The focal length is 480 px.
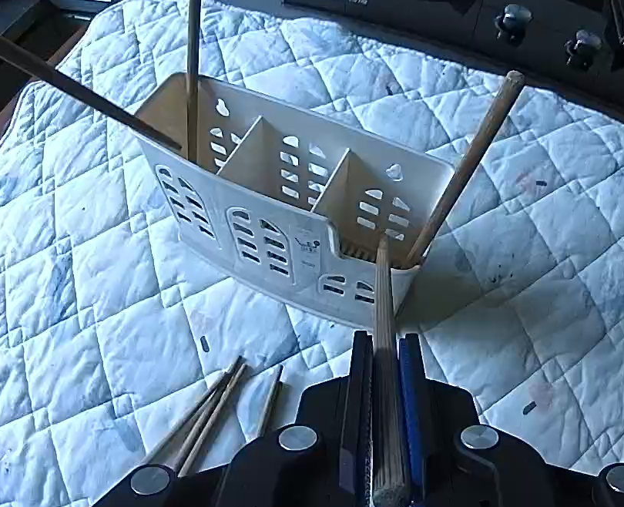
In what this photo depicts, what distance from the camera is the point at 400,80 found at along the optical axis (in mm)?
488

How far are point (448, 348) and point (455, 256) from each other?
0.083 meters

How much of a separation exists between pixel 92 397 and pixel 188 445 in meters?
0.090

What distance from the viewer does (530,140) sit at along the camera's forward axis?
45.1cm

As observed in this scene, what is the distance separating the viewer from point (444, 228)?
40.7 centimetres

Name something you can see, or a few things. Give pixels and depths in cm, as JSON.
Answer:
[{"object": "white slotted utensil holder", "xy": [258, 236], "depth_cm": 29.6}, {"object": "quilted cloth", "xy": [35, 283], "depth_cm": 38.2}, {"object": "wooden chopstick", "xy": [383, 306], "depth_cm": 14.8}]

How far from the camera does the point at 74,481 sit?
0.307 m

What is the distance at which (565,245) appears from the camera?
0.392 meters

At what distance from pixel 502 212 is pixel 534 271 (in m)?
0.064

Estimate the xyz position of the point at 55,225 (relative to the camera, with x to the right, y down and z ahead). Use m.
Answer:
(-0.251, -0.024, 0.414)

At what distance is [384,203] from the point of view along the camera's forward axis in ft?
1.004

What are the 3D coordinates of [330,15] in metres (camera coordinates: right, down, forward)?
(0.018, -0.317, 0.579)

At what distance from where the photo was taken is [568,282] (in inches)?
14.79

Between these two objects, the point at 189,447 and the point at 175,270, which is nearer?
the point at 189,447

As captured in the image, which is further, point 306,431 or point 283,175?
point 283,175

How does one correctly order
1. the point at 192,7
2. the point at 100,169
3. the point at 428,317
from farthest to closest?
the point at 100,169
the point at 428,317
the point at 192,7

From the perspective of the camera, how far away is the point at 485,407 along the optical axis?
0.334 m

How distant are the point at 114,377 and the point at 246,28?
42.2cm
